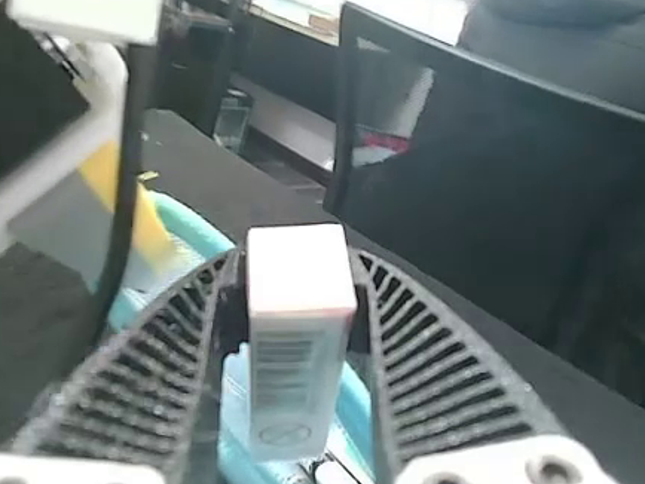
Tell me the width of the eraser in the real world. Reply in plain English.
The eraser has a width of 1.7 cm.

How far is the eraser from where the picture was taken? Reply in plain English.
From the lens, the eraser is about 11.8 cm away.

